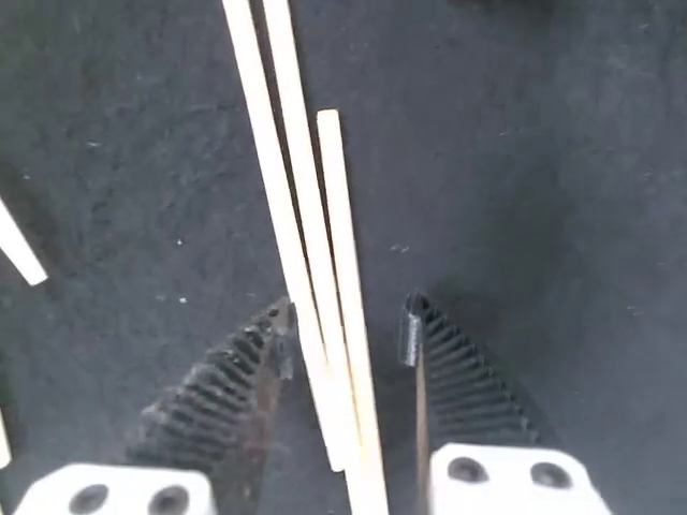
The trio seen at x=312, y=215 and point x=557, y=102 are 7.9cm apart.
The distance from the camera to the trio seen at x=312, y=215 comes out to 13.7cm.
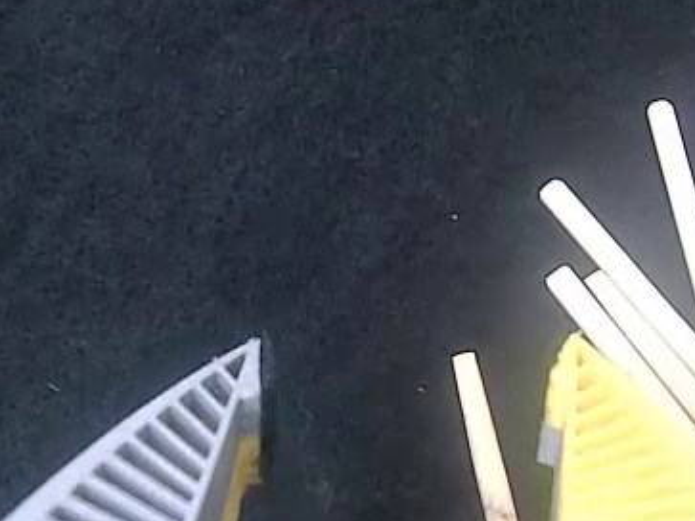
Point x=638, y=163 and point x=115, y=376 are 12.4cm apart.
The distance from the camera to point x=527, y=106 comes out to 20.1cm.
